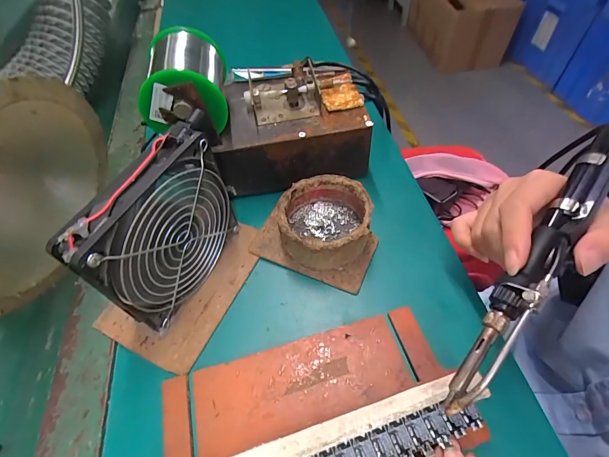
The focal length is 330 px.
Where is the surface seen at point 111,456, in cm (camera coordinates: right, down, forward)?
(-13.4, 15.8, 22.9)

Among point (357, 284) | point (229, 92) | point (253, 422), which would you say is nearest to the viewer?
point (253, 422)

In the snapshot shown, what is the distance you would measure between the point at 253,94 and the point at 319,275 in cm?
18.6

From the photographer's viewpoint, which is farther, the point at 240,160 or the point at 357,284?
the point at 240,160

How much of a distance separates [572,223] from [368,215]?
0.465ft

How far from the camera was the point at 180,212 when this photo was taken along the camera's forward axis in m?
0.241

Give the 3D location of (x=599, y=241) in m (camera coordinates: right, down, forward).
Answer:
(0.163, 0.007, 0.183)

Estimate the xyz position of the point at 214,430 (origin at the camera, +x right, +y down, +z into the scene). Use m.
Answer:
(-0.062, 0.139, 0.227)

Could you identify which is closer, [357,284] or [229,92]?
[357,284]

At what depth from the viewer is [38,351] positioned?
28.2cm

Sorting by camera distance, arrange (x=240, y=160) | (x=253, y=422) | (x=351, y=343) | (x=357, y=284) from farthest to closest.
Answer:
(x=240, y=160), (x=357, y=284), (x=351, y=343), (x=253, y=422)

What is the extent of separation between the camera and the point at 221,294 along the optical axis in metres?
0.293

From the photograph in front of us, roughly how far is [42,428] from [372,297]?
26.8 cm

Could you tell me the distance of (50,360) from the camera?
0.279 meters

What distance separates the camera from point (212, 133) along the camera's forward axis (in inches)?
11.54

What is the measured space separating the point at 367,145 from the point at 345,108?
0.139ft

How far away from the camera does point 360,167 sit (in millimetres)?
346

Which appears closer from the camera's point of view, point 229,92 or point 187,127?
point 187,127

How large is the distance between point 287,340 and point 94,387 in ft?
0.499

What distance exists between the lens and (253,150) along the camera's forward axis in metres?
0.309

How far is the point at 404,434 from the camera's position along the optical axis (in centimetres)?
19.1

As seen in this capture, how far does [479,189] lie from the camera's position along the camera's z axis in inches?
26.11

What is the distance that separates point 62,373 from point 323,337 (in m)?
0.209
